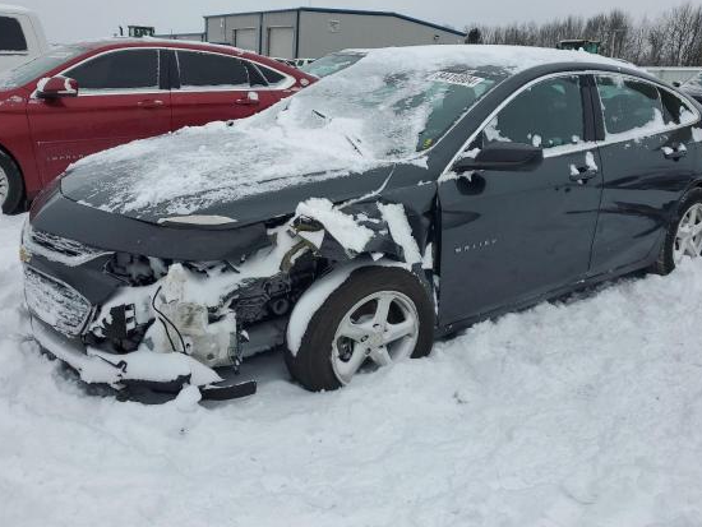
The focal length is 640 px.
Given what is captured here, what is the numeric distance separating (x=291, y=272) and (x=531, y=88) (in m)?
1.74

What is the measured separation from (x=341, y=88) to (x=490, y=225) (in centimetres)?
139

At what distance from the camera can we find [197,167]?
10.3ft

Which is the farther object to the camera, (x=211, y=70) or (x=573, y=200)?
(x=211, y=70)

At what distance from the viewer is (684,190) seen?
14.7 feet

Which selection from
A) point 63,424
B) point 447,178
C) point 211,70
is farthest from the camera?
point 211,70

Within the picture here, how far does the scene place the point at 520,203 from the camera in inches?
136

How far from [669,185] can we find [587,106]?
99 centimetres

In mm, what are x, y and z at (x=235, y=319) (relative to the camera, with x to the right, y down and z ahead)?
(-511, 249, 2838)

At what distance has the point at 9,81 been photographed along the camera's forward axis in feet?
19.7

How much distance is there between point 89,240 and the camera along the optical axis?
9.04 ft

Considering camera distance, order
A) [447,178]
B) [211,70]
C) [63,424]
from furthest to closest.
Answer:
[211,70] → [447,178] → [63,424]

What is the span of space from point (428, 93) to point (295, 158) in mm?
913

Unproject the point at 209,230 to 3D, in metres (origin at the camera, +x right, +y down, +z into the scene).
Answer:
(-0.60, -0.14, 2.71)

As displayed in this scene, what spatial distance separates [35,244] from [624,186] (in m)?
3.40

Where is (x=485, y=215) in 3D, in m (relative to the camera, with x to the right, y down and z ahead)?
(0.71, -0.25, 3.31)

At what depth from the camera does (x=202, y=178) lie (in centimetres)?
299

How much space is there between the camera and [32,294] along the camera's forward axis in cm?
306

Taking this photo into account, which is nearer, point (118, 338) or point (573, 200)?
point (118, 338)

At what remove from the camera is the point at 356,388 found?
3.02 metres

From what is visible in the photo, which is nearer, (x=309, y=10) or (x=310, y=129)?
(x=310, y=129)

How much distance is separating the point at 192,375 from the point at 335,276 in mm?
760

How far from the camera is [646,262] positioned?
14.8ft
